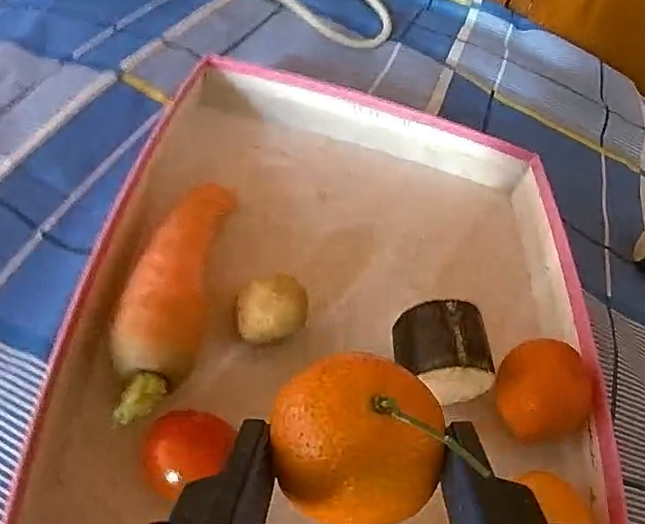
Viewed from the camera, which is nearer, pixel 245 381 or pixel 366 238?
pixel 245 381

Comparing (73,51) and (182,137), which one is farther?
(73,51)

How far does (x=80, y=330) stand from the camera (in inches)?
6.08

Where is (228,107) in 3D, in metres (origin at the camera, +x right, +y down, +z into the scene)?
(-0.049, -0.080, 0.269)

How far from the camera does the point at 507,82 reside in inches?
15.04

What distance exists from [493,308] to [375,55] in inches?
8.15

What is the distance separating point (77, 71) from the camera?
0.277 meters

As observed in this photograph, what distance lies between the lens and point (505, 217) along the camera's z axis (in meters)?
0.277

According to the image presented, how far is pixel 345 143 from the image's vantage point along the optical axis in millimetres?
280

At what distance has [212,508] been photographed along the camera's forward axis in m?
0.082

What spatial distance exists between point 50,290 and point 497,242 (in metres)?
0.208

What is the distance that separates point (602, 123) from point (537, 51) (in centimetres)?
10.7

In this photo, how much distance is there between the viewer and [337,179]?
0.262 meters

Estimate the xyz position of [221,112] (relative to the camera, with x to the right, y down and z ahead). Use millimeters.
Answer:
(-52, -77, 269)

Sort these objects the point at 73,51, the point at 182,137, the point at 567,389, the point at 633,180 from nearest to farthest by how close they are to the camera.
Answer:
1. the point at 567,389
2. the point at 182,137
3. the point at 73,51
4. the point at 633,180

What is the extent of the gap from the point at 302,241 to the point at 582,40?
15.86 inches

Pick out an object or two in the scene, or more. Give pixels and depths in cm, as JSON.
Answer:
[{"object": "tomato", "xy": [189, 454], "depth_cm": 13.9}, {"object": "carrot", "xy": [171, 287], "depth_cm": 16.6}, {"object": "pink-rimmed tray", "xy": [545, 199], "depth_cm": 25.8}, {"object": "small pale potato", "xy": [272, 309], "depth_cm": 18.0}]

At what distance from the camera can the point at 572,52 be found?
0.437 m
